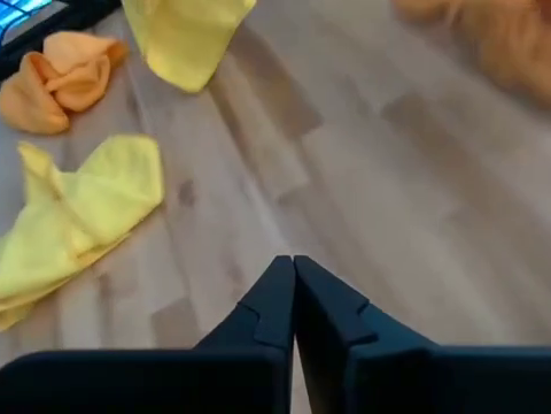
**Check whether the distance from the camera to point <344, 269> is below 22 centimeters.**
no

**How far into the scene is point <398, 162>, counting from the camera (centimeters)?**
31.6 centimeters

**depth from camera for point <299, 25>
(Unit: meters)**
0.446 meters

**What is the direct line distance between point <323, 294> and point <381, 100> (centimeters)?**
31.2 centimeters

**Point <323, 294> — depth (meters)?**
0.079 meters

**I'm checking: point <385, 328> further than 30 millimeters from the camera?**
yes

